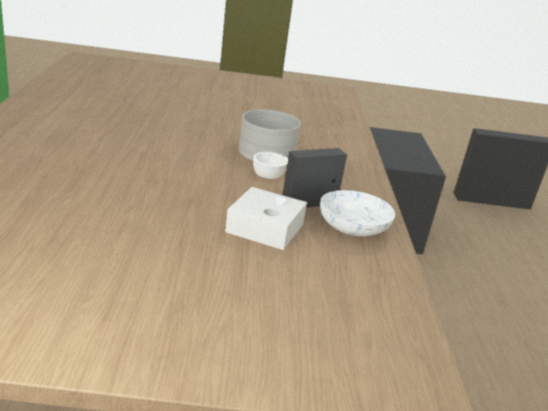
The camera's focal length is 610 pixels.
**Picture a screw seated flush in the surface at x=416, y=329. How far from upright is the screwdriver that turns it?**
0°

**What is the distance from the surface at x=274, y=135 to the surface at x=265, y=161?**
5.9 centimetres

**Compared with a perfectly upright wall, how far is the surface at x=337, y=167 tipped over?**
0°

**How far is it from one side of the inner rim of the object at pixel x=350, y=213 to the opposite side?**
13.1 centimetres

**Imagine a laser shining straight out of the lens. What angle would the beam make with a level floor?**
26°

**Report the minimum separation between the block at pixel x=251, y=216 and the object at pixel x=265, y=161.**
14.3 centimetres

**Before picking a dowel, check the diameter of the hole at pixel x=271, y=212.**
2.8 centimetres

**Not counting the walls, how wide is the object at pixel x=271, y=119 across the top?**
12.5 centimetres

